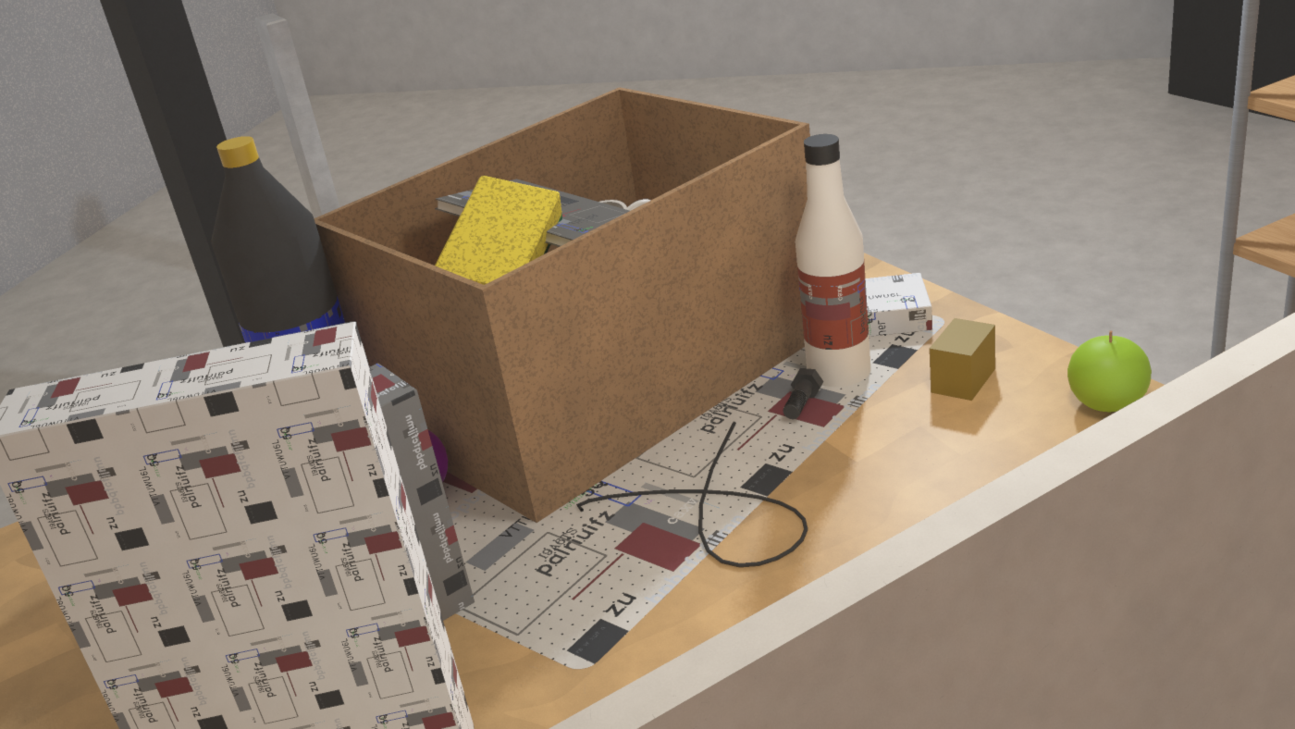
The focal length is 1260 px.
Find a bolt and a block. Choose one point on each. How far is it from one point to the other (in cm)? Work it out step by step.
Bolt: pixel (802, 391), depth ≈ 113.8 cm
Block: pixel (962, 359), depth ≈ 110.4 cm
Gap across the image ≈ 13.9 cm
Depth gap = 113.8 - 110.4 = 3.4 cm
Total distance = sqrt(gap across the image^2 + depth gap^2) = sqrt(13.9^2 + 3.4^2) = 14.3 cm
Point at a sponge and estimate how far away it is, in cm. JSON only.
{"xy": [500, 229], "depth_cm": 106.6}
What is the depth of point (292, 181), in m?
4.04
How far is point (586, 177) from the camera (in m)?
1.33
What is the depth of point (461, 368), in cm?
103.0
